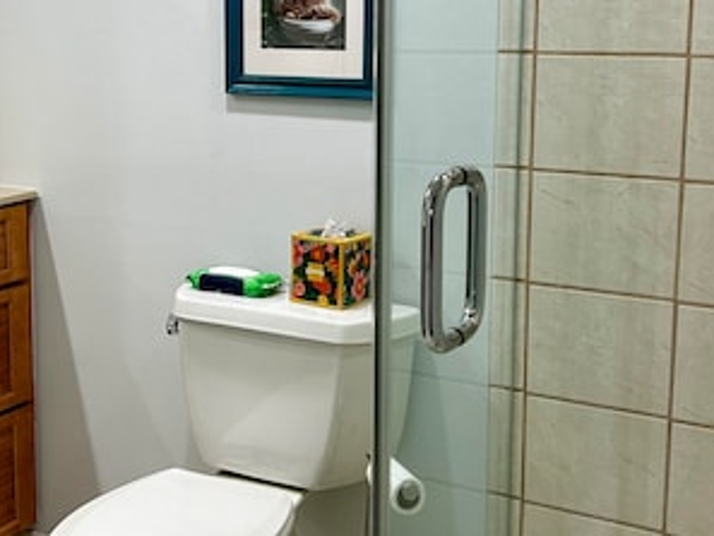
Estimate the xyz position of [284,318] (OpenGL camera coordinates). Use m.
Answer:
(-0.13, -0.09, -2.03)

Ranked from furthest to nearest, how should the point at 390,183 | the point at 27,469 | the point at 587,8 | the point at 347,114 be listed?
the point at 27,469 → the point at 347,114 → the point at 587,8 → the point at 390,183

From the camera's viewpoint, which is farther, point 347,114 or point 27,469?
point 27,469

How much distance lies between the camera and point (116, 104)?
2.37 m

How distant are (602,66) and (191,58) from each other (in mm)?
867

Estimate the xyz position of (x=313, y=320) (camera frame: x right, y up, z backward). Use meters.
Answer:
(-0.08, -0.09, -2.00)

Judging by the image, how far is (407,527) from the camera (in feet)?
5.16

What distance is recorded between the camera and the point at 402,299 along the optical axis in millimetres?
1444

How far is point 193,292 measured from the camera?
85.4 inches

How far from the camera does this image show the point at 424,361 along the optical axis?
155cm

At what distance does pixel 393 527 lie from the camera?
1.52 m

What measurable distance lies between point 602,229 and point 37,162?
1.30 metres

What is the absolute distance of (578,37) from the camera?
1.81 meters

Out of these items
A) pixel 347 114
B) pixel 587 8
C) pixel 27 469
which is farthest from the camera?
pixel 27 469

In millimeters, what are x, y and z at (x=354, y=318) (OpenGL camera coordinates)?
(-5, -88, -2000)

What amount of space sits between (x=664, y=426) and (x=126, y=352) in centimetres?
117

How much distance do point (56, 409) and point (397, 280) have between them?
143 cm

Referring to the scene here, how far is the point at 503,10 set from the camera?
1.80 m

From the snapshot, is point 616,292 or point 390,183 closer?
point 390,183

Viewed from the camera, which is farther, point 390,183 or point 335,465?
point 335,465

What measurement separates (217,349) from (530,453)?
0.60 meters

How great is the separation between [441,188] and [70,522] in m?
0.87

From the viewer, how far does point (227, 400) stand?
2136mm
